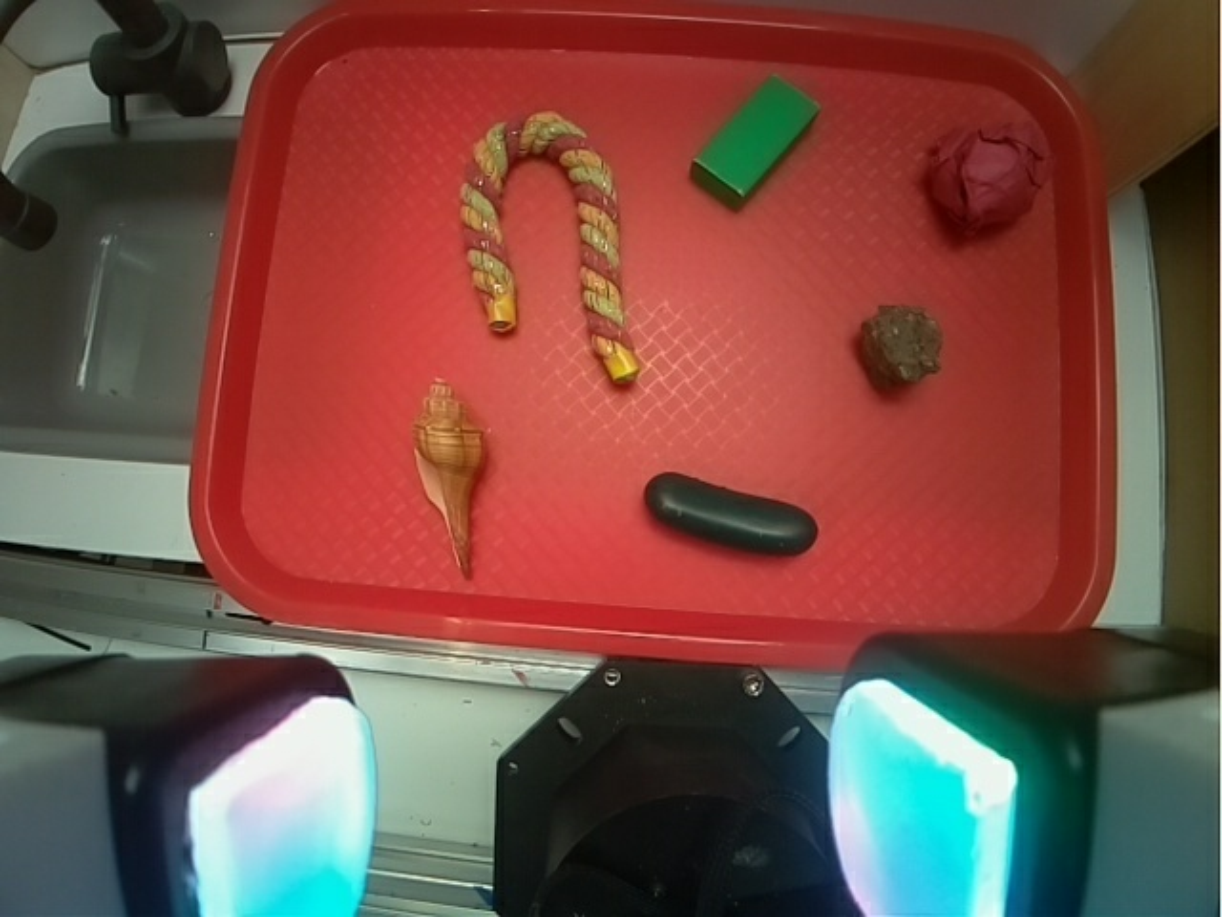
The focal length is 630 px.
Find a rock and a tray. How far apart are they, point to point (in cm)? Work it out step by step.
Rock: at (898, 346), depth ≈ 25.9 cm
Tray: at (289, 554), depth ≈ 27.9 cm
Difference in the image plane ≈ 27.8 cm
Depth difference = 27.9 - 25.9 = 2.0 cm
Straight-line distance = √(difference in the image plane² + depth difference²) = √(27.8² + 2.0²) = 27.9 cm
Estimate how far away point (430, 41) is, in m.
0.299
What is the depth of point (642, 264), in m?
0.286
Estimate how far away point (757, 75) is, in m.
0.294
